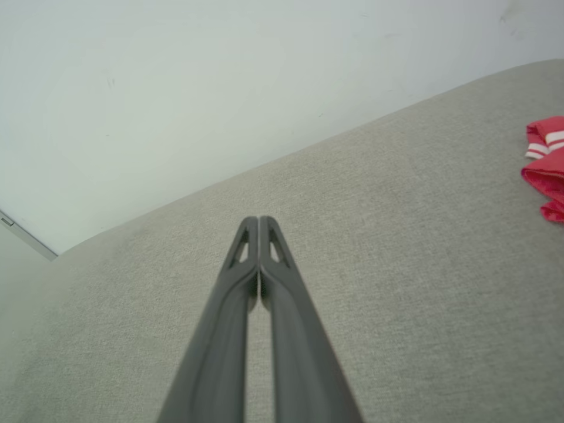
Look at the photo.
Range to the spot at pixel <312, 339>?
Approximately 64mm.
I'm trying to tell which is farther from the camera, the spot at pixel <282, 108> or the spot at pixel <106, 372>.
The spot at pixel <282, 108>.
What's the depth of the spot at pixel <335, 56> in this frame?
Approximately 570mm.
depth from camera for the spot at pixel <436, 218>
Approximately 262mm.
Measure the straight-line distance from the spot at pixel <436, 218> to the spot at pixel <106, 372>.
Approximately 360mm.
